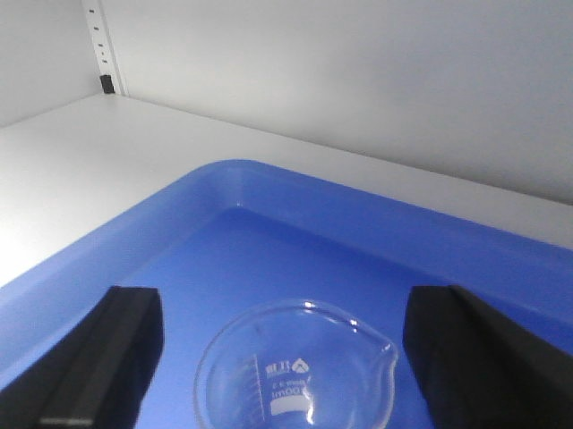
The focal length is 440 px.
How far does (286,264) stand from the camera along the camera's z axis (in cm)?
28.6

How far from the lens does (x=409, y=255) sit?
0.280 m

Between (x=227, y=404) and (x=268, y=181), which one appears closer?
(x=227, y=404)

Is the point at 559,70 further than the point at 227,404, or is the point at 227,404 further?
the point at 559,70

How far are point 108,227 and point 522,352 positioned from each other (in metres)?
0.248

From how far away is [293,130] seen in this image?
1.499 ft

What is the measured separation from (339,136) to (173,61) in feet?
0.713

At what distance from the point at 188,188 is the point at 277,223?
0.069 metres

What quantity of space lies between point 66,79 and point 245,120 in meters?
0.241

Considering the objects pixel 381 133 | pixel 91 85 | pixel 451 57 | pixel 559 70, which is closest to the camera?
pixel 559 70

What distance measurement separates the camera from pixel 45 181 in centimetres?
39.8

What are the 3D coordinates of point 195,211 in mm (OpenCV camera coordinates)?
(-64, 9, 317)

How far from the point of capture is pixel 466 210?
33.5 centimetres

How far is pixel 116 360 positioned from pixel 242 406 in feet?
0.373

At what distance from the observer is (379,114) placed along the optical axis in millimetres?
394

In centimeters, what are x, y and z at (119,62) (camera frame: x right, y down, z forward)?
(-20.6, -17.2, 55.9)

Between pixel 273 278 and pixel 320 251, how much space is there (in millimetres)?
39

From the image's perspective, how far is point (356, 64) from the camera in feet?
1.262

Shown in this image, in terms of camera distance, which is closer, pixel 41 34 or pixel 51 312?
pixel 51 312

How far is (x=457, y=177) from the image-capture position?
0.383 m

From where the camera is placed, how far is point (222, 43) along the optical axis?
45.4cm

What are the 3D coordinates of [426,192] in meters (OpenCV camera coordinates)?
(0.115, -0.005, 0.358)

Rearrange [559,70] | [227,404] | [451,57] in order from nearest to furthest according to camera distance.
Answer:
1. [227,404]
2. [559,70]
3. [451,57]
